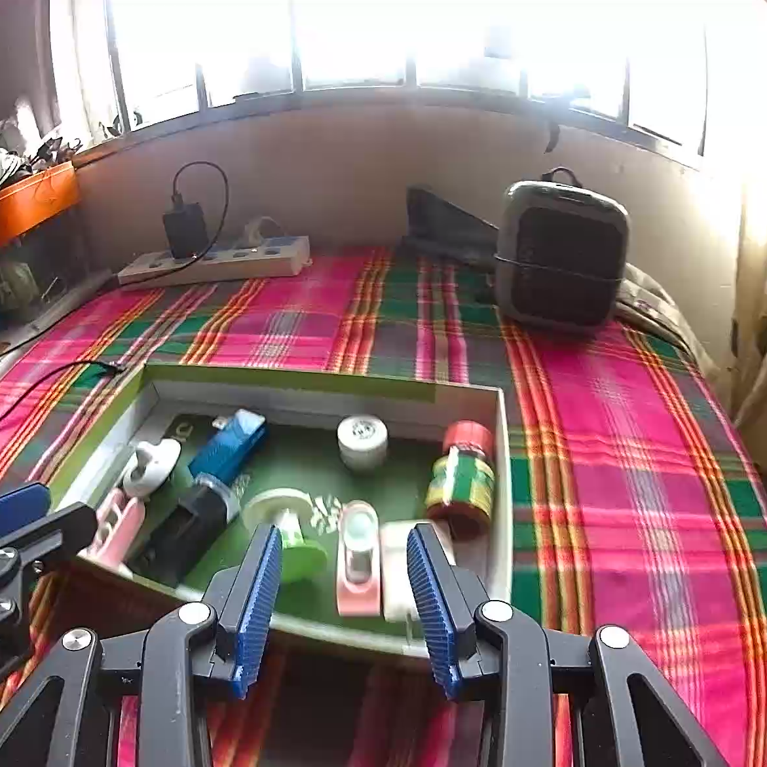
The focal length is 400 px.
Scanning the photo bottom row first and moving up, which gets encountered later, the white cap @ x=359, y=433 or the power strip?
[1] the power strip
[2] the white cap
[1] the power strip
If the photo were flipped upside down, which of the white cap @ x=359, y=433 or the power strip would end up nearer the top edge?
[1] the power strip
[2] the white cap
[2] the white cap
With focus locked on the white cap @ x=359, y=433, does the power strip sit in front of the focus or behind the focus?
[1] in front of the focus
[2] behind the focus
[2] behind the focus
